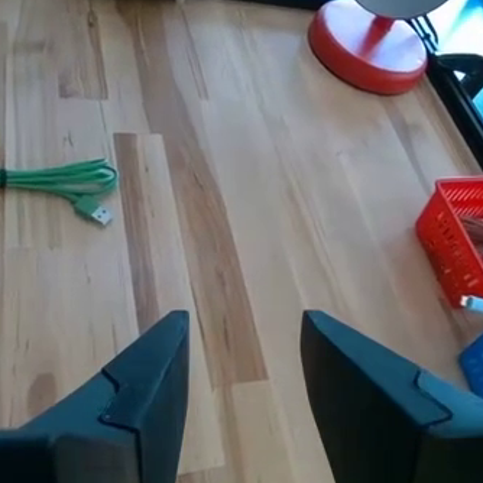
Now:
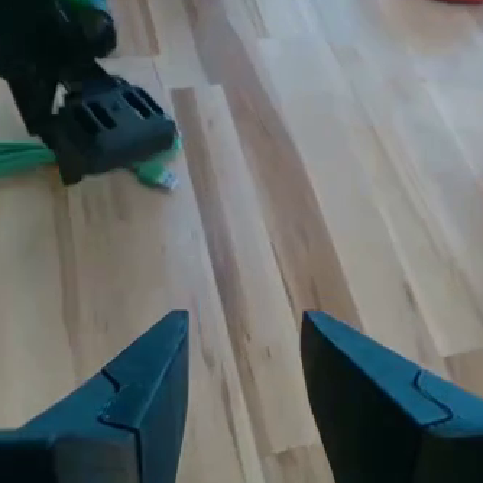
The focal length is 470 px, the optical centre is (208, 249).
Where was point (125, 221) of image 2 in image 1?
[57, 249]
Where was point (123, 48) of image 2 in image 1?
[75, 88]
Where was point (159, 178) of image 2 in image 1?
[94, 213]
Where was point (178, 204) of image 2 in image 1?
[109, 239]
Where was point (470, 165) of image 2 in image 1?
[370, 232]
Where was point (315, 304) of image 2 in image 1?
[225, 341]
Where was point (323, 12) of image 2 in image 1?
[258, 84]
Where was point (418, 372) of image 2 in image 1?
on the gripper
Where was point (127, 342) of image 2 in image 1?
[46, 362]
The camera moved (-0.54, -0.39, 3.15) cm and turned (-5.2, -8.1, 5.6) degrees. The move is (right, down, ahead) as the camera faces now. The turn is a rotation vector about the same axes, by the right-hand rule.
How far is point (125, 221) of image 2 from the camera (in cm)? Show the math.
Same point in image 1: (57, 249)
Lens distortion: small
Without the rotation = (57, 249) rotated by (5.2, 8.1, -5.6) degrees = (126, 218)
Shift in y = 218 - 221 = -3 px, too small to triangulate
Estimated depth ~ 32.7 cm
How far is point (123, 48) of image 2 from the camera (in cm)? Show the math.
Same point in image 1: (75, 88)
Lens distortion: small
Without the rotation = (75, 88) rotated by (5.2, 8.1, -5.6) degrees = (124, 56)
Shift in y = 56 - 48 = 8 px, too small to triangulate
Estimated depth ~ 39.9 cm
